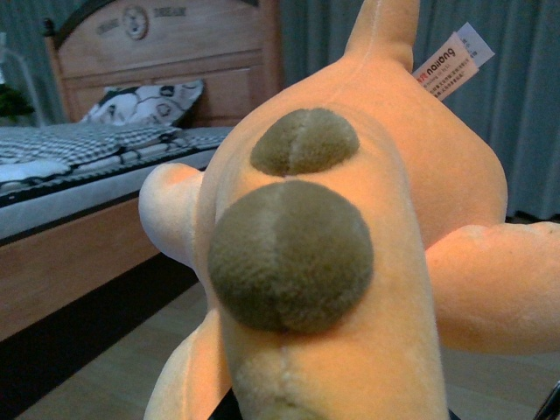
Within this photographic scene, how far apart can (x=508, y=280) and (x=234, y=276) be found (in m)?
0.09

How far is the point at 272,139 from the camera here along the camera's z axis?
6.9cm

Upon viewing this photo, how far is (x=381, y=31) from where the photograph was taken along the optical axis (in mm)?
153

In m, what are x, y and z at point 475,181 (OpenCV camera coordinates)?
(0.068, -0.011, 0.121)

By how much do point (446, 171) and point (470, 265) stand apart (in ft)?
0.10

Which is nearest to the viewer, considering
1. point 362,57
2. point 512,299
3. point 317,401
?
point 317,401

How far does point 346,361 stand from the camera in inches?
2.16

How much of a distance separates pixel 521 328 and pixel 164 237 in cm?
12.9

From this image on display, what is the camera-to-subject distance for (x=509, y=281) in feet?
0.33

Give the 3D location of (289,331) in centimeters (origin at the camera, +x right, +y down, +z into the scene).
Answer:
(0.2, 1.9, 5.7)

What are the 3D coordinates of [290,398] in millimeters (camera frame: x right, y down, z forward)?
(2, 28, 53)

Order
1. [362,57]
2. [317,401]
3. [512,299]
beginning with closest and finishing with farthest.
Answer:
1. [317,401]
2. [512,299]
3. [362,57]

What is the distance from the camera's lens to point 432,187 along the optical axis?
11.0 centimetres

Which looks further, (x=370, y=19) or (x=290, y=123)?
(x=370, y=19)

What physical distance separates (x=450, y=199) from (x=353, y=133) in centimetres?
5.9

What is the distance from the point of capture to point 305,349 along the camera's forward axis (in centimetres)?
5.6

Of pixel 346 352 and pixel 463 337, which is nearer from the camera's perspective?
pixel 346 352

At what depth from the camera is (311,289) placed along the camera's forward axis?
0.176 ft

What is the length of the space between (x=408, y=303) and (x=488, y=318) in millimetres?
55

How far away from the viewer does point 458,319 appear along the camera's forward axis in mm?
103

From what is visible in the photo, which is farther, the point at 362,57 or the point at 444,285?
the point at 362,57

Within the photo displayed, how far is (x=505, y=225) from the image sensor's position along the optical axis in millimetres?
114

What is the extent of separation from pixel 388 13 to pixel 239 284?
0.15 metres
